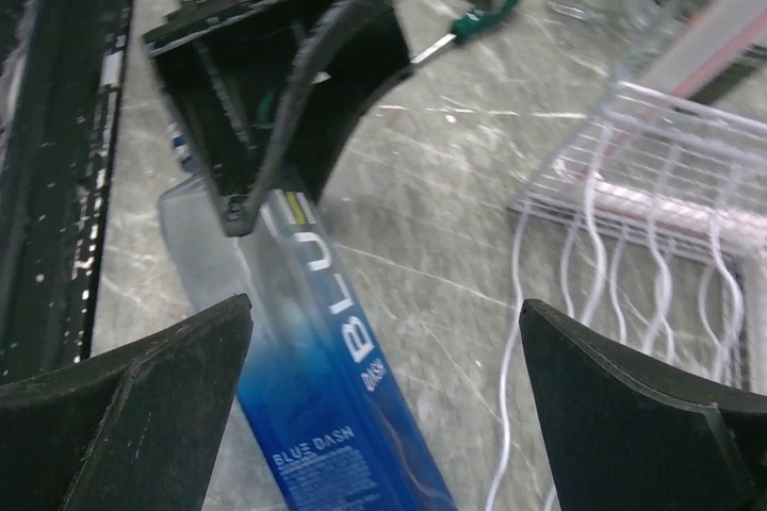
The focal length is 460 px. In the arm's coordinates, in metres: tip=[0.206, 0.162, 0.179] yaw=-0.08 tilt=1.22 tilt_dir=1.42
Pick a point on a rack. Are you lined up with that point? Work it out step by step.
Rack: at (686, 213)
Spot straight below the gripper: (359, 344)
Error right in the image ≈ 0.268 m
Error up in the image ≈ 0.123 m
Image right, in the arm's axes = (cos(yaw), sin(yaw)) = (cos(-0.08), sin(-0.08)) = (0.997, -0.080)
Image up, in the arm's axes = (-sin(yaw), cos(yaw)) = (0.080, 0.997)
Move = error right × image right + error up × image up = 0.268 × (0.997, -0.080) + 0.123 × (0.080, 0.997) = (0.277, 0.101) m
New position = tip + move = (0.206, 0.162) + (0.277, 0.101) = (0.483, 0.263) m
Length of the move = √(0.277² + 0.101²) = 0.295 m
Lined up (within 0.02 m)? 0.295 ≥ 0.02, so no
